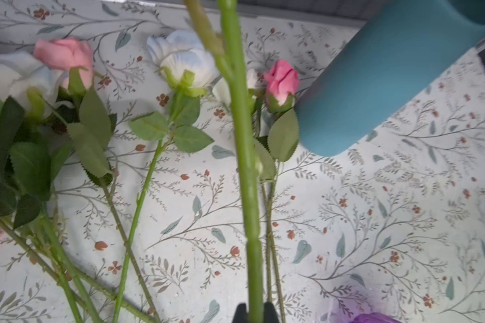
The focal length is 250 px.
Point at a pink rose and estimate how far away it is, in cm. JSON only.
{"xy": [64, 54], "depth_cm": 25.7}
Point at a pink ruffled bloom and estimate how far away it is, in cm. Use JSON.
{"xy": [281, 77], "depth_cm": 33.1}
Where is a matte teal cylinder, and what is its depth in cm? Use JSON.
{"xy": [438, 16], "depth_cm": 18.1}
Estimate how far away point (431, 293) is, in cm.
36.5
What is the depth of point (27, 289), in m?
0.232
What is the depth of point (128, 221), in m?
0.273
